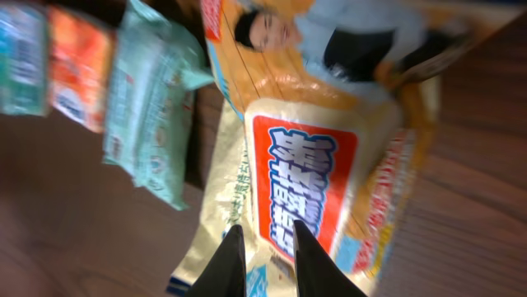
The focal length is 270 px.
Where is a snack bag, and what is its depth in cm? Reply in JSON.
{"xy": [81, 40], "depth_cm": 17.3}
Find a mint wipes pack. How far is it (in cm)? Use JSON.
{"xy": [160, 73], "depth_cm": 15.0}
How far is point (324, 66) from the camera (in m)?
0.096
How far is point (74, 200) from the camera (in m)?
0.272
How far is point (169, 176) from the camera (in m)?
0.174
